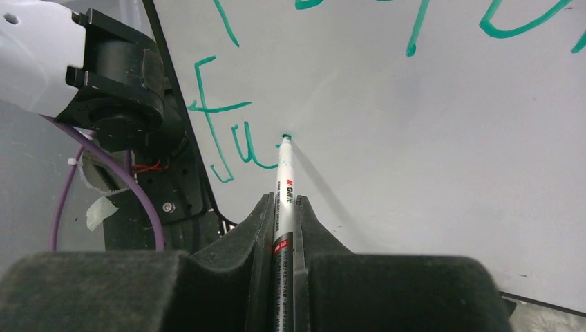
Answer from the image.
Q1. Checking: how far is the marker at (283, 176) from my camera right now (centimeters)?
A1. That's 15.2 centimeters.

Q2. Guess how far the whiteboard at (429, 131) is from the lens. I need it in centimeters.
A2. About 16.0 centimeters.

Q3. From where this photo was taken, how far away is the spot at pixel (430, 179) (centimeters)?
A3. 18.4 centimeters.

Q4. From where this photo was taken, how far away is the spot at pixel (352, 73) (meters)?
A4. It's about 0.147 meters away.

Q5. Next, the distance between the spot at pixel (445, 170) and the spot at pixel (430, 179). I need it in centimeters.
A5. Estimated: 1.1 centimeters.

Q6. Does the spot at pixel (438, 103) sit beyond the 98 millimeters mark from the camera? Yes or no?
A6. Yes.

